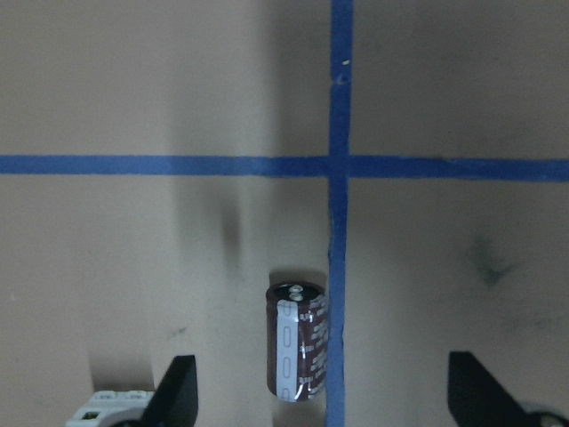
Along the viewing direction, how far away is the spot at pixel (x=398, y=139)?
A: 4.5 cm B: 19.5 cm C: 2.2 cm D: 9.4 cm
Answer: B
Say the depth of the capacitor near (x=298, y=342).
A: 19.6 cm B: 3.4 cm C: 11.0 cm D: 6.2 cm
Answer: A
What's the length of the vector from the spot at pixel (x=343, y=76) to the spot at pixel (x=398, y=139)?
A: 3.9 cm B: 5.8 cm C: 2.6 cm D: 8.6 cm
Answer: A
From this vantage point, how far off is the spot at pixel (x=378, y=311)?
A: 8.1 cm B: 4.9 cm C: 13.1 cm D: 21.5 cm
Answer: D
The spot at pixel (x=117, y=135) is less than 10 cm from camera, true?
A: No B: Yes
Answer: A
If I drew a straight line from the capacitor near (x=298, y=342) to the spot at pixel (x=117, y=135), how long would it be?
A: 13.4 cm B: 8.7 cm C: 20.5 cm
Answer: A
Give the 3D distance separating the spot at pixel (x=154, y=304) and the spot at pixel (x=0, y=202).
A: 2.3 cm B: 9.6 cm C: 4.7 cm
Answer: B
